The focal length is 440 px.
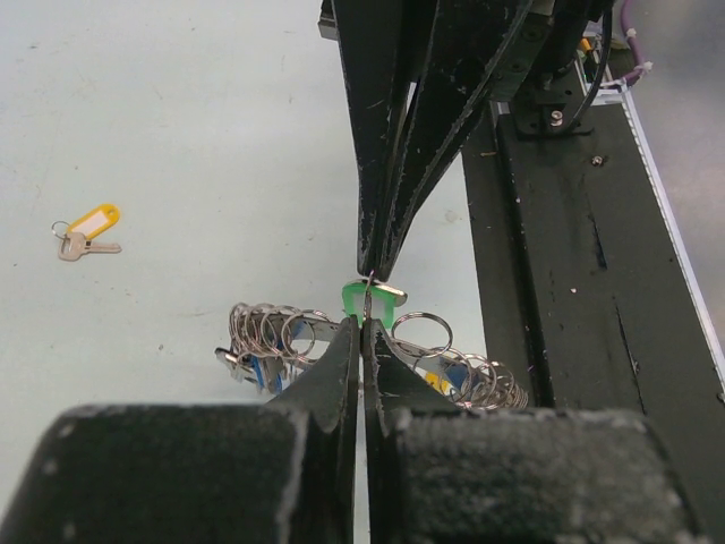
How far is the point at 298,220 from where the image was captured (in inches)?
15.19

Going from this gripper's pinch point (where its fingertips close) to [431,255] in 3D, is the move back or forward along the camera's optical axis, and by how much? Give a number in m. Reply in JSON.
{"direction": "forward", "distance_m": 0.219}

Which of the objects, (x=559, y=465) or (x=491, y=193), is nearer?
(x=559, y=465)

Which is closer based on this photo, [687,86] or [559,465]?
[559,465]

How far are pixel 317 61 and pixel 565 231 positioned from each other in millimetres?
307

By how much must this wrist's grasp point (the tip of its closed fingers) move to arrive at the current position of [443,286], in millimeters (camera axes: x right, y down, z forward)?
(64, -9, 208)

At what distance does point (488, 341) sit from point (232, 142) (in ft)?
0.981

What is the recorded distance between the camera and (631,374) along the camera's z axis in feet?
1.039

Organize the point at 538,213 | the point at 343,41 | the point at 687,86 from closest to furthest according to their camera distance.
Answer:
1. the point at 343,41
2. the point at 538,213
3. the point at 687,86

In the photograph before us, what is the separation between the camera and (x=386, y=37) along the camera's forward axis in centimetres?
10.9

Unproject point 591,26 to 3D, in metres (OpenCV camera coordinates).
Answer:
(0.243, -0.268, 0.472)

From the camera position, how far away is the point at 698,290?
1.122 ft

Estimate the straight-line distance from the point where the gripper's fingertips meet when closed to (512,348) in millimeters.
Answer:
226

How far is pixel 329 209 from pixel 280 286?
8.2 cm

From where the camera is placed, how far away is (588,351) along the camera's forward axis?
1.069ft

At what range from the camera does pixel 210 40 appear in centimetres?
49.0

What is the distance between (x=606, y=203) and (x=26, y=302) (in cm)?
49.5

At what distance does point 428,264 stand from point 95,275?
280 mm

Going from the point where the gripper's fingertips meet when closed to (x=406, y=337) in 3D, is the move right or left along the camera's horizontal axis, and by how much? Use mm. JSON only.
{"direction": "right", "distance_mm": 32}

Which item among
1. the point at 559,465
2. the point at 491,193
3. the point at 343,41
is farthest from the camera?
the point at 491,193

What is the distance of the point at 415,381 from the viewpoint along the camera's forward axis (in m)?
0.092

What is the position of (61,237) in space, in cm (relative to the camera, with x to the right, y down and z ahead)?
(-26.8, -3.3, 38.5)

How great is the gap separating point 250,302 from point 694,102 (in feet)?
1.498

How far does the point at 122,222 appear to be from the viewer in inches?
15.42

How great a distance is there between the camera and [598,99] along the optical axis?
42.9 cm

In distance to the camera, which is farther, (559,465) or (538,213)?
(538,213)

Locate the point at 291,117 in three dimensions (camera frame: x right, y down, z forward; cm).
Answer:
(-7.4, -15.6, 43.7)
